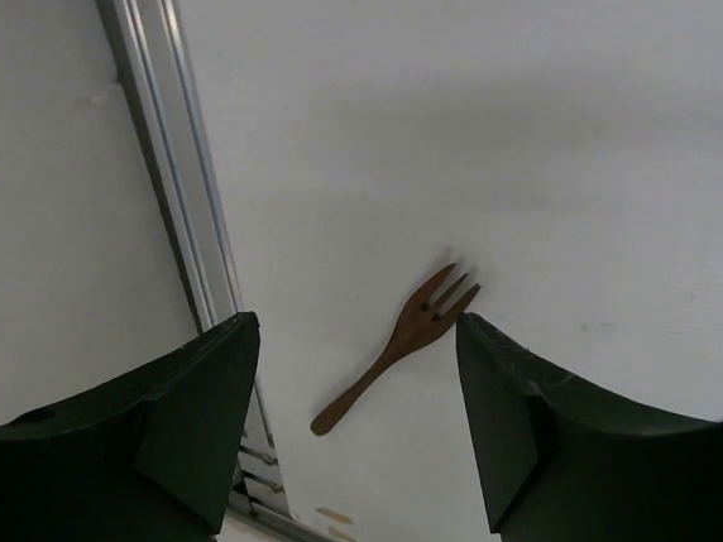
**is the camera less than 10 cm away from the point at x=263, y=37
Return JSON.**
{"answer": false}

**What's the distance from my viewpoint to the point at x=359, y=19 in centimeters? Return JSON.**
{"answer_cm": 20.0}

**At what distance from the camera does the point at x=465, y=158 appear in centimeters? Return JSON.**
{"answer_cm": 19.9}

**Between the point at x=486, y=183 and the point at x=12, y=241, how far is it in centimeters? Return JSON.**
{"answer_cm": 28.8}

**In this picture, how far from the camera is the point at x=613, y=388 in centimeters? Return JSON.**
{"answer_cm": 20.4}

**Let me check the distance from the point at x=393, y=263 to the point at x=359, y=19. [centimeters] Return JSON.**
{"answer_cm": 10.7}

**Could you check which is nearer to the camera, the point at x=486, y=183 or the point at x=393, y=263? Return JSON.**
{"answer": "point at x=486, y=183"}

